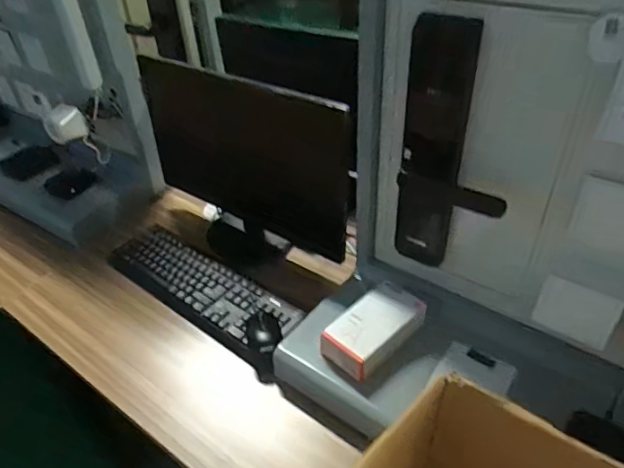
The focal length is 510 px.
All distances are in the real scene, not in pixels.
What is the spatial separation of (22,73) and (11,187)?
31.8 centimetres

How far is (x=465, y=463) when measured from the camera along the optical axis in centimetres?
77.8

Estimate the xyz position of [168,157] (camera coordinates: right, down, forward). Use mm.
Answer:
(-348, -184, 1217)

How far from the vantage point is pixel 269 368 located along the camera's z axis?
84.0cm

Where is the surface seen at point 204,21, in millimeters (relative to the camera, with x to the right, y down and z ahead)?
(-275, -540, 1302)

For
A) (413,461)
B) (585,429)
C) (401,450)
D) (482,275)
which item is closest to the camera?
(401,450)

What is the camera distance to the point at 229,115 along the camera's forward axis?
1.178 m

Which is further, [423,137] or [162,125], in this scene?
[162,125]

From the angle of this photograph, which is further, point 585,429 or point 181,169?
point 181,169

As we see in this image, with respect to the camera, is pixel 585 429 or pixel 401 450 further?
pixel 585 429

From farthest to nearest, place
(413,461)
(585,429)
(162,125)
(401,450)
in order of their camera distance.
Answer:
(162,125)
(585,429)
(413,461)
(401,450)

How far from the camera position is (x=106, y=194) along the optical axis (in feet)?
4.070

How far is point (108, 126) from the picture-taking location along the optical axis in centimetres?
122.0

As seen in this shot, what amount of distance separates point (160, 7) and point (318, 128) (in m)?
0.531

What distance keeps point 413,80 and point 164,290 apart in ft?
2.014

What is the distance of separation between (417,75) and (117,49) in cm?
70.4

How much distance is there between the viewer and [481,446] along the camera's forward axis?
0.764 m

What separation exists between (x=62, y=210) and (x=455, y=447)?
1000 mm

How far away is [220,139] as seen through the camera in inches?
47.32

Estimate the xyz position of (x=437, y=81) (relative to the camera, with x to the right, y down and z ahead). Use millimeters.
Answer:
(159, -194, 676)

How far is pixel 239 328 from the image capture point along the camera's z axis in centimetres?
90.1

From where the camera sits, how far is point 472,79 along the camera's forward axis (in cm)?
65.6

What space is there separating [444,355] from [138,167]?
2.769ft
